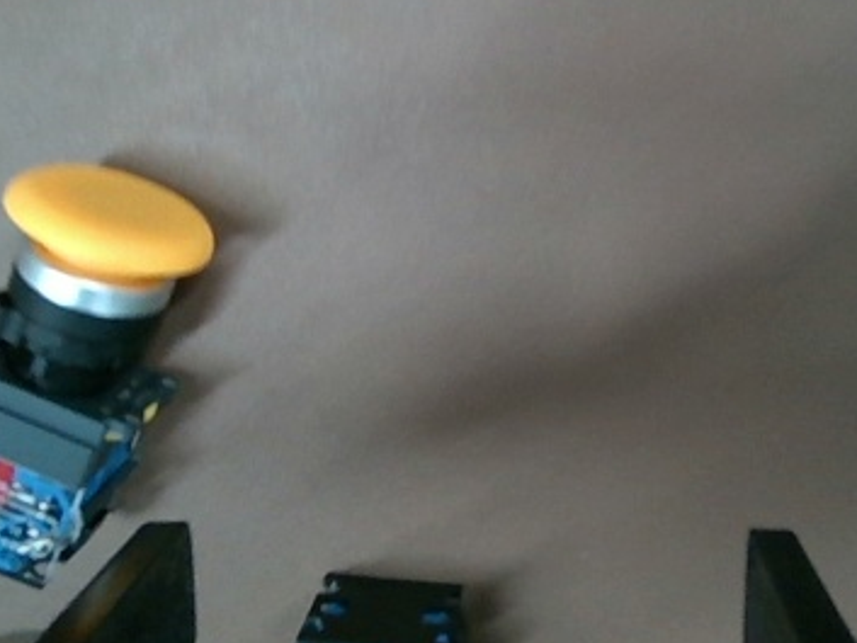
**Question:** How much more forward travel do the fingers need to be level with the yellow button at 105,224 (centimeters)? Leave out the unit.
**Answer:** 2.2

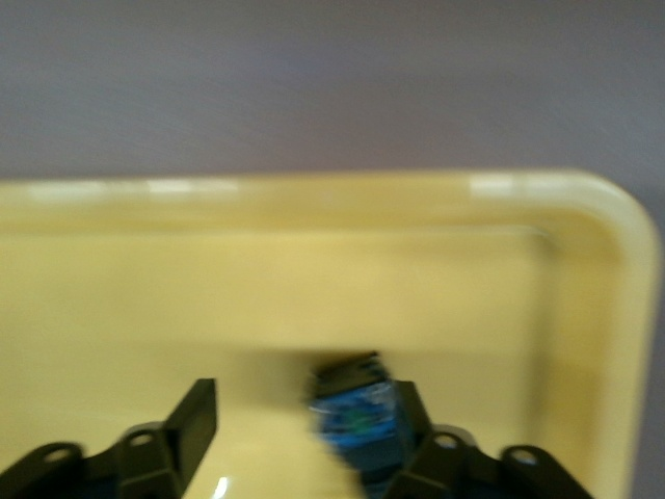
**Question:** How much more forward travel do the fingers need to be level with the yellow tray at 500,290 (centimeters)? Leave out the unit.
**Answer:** 2.3

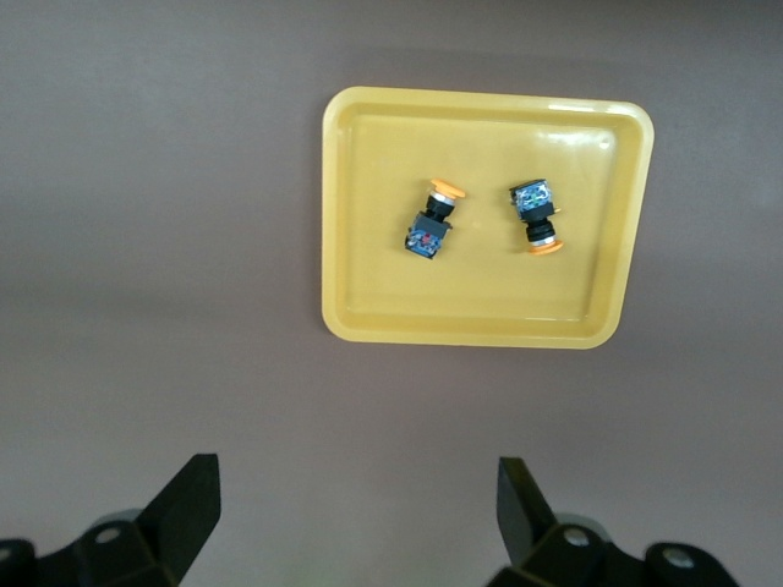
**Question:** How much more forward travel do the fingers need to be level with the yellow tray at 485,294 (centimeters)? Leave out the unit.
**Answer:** 38.9

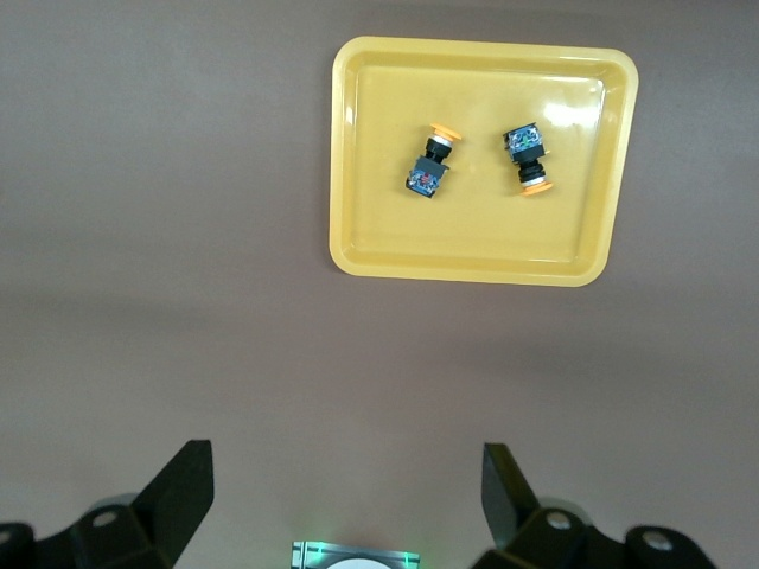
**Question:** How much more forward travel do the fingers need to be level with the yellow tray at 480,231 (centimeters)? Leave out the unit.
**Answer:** 41.8

